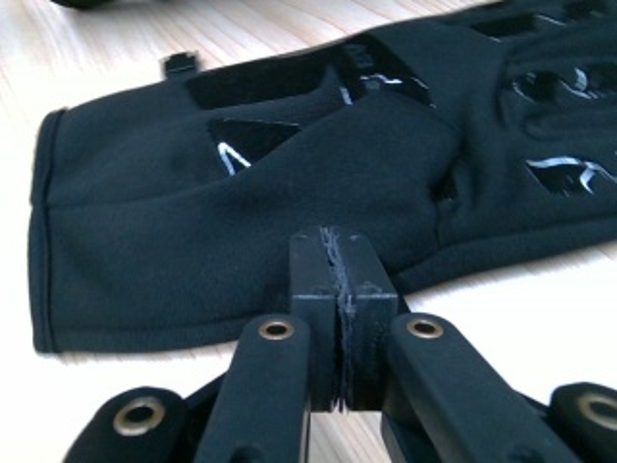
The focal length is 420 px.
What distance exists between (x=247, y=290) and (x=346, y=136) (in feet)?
0.180

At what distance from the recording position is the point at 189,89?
149 mm

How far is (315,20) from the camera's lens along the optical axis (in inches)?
6.58

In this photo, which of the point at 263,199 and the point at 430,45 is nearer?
the point at 263,199

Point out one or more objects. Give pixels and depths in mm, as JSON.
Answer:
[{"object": "flat glove", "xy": [288, 193], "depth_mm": 117}]

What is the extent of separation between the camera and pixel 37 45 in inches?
6.75

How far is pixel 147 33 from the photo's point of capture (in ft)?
0.555

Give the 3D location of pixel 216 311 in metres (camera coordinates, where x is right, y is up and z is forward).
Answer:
(-0.022, -0.019, 0.101)

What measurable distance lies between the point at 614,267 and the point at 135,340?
118mm

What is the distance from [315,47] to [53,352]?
0.443ft

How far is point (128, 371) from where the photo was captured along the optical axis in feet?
0.316

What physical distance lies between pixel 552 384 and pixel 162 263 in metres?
0.095

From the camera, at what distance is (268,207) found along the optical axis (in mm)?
115

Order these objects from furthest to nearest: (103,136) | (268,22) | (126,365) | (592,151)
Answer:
(268,22) > (103,136) > (592,151) > (126,365)

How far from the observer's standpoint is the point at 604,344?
97 mm

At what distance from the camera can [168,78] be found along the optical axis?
156mm

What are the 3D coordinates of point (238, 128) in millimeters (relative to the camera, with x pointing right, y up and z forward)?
(-23, 34, 136)

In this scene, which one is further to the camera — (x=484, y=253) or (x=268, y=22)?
(x=268, y=22)
